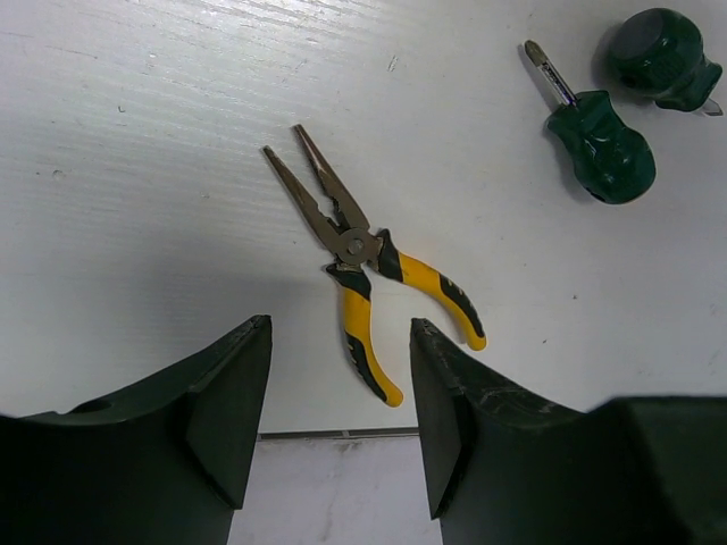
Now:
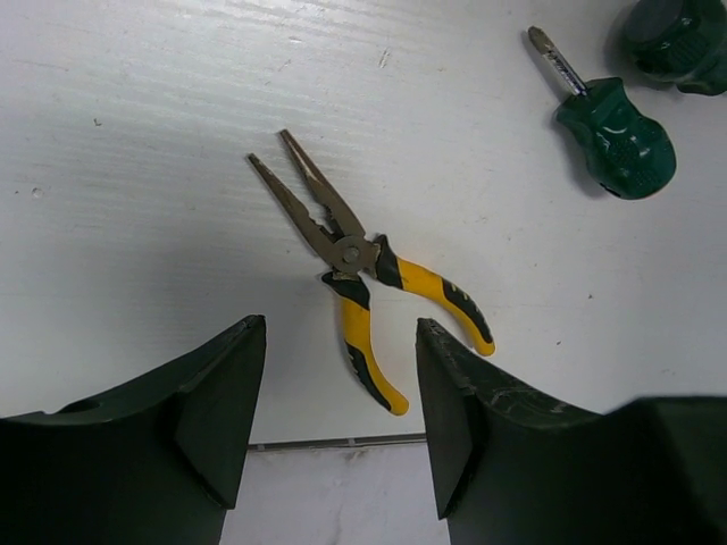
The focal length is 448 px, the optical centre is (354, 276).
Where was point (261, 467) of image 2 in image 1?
[257, 456]
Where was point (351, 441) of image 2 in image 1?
[345, 433]
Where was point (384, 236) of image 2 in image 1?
[387, 231]
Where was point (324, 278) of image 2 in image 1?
[328, 269]
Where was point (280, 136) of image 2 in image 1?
[294, 131]
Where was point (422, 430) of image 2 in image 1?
[414, 424]
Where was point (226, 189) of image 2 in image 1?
[240, 179]
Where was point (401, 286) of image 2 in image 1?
[401, 279]
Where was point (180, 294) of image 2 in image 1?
[189, 280]
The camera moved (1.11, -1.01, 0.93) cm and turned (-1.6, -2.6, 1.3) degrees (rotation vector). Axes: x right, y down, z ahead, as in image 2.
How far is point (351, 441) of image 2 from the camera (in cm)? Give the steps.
Match in image 1: (345, 433)
Lens distortion: small
Corrected for the turn = (345, 433) rotated by (1.6, 2.6, -1.3) degrees = (369, 419)
Parallax in y = 419 - 441 = -22 px
Pixels from centre = 419 - 276 = 143 px
Depth = (focal length · move down - pixels from centre · move ahead) / parallax = (448 · (-1.01) - 143 · 0.93) / (-22) = (-452.48 - 132.99) / (-22) = -585.47 / (-22) = 26.6 cm
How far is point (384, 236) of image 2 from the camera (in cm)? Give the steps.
Match in image 1: (387, 231)
Lens distortion: small
Corrected for the turn = (387, 231) rotated by (1.6, 2.6, -1.3) degrees = (406, 217)
Parallax in x = 406 - 384 = 22 px
Pixels from centre = 406 - 354 = 52 px
Depth = (focal length · move right - pixels from centre · move ahead) / parallax = (448 · 1.11 - 52 · 0.93) / 22 = (497.28 - 48.36) / 22 = 448.92 / 22 = 20.4 cm
